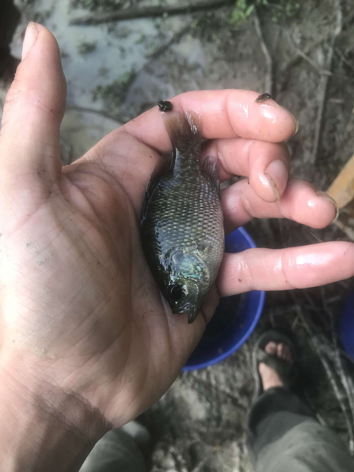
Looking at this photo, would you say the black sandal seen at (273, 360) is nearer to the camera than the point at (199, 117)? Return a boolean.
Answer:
false
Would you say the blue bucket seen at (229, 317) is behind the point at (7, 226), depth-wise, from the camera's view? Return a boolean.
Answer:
true
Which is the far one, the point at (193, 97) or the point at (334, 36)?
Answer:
the point at (334, 36)
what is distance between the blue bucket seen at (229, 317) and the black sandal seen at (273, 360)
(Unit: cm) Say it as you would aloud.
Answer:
fourteen centimetres
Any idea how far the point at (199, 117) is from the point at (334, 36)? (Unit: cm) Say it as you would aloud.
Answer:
fifty-seven centimetres
